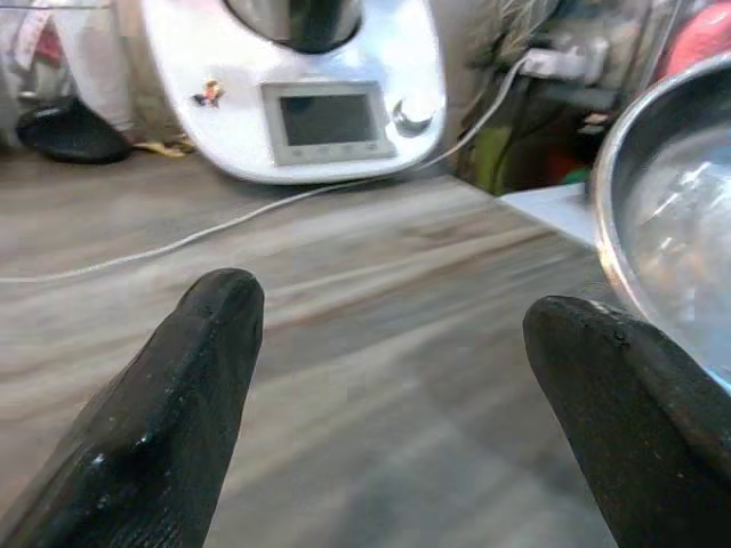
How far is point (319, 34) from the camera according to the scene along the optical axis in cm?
44.7

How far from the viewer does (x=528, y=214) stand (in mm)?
439

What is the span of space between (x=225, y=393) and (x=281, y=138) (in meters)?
0.373

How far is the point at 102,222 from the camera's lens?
0.363 m

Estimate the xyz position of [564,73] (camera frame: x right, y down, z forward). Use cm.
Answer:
(23.8, -24.3, 56.9)

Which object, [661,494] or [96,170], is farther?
[96,170]

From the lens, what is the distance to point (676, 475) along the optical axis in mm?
61

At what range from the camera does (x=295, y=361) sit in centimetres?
22.6

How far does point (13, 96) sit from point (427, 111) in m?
0.439

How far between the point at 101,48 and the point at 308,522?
1.785 ft

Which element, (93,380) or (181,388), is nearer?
(181,388)

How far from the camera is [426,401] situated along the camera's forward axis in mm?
206

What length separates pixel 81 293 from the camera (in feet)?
0.891

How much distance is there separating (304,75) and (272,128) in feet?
0.224

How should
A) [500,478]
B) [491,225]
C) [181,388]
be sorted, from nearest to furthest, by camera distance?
[181,388] → [500,478] → [491,225]

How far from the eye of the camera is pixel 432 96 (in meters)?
0.488

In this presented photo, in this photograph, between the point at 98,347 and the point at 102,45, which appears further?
the point at 102,45

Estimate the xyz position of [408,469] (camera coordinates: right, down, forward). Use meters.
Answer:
(0.014, 0.075, 0.174)

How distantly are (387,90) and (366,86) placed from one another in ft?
0.077

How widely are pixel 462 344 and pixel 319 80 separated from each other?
12.50 inches

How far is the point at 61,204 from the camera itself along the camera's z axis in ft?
1.279

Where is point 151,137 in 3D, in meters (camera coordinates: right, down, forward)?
(-0.261, -0.158, 0.545)

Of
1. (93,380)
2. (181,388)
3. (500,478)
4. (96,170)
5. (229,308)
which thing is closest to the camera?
(181,388)
